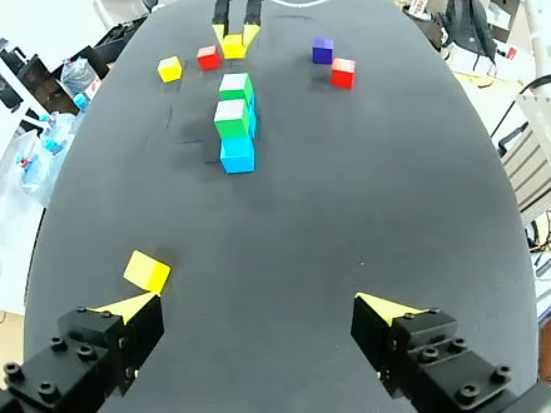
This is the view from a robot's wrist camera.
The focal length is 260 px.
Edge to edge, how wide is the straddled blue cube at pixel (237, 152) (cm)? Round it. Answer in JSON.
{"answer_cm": 3}
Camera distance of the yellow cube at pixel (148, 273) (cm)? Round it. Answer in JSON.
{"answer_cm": 22}
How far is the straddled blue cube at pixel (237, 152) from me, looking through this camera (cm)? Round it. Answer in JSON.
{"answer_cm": 27}
